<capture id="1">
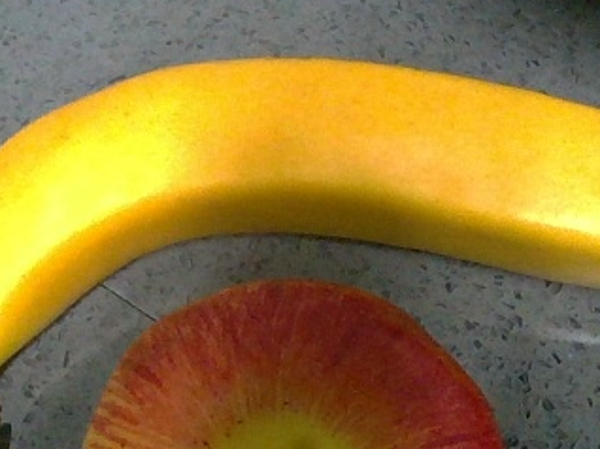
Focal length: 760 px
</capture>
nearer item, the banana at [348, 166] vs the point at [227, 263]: the banana at [348, 166]
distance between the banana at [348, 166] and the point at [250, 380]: 0.061m
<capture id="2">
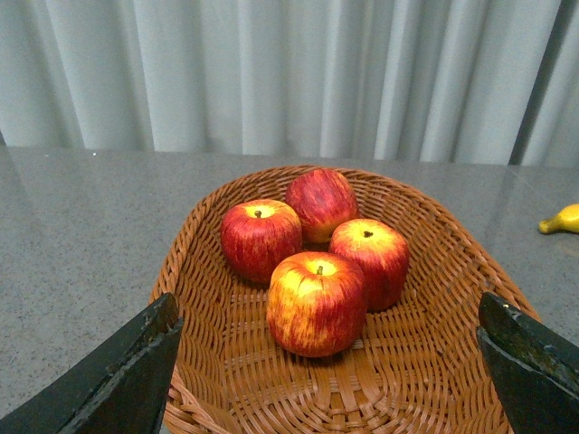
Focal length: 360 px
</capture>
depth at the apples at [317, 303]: 0.226m
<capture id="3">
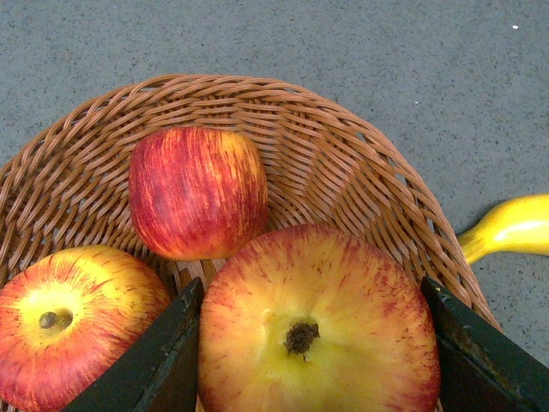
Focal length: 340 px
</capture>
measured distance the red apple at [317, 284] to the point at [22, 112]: 0.302m
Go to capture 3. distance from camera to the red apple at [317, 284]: 0.082m
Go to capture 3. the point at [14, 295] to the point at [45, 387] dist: 0.041m
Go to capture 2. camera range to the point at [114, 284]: 0.341m
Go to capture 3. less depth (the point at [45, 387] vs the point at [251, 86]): the point at [45, 387]
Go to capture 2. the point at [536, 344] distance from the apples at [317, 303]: 0.155m
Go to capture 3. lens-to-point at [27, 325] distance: 0.136m
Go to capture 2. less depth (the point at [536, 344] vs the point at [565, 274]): the point at [536, 344]
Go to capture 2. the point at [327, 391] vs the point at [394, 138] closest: the point at [327, 391]
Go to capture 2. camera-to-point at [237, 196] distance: 0.384m
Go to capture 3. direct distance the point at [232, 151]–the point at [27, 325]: 0.112m
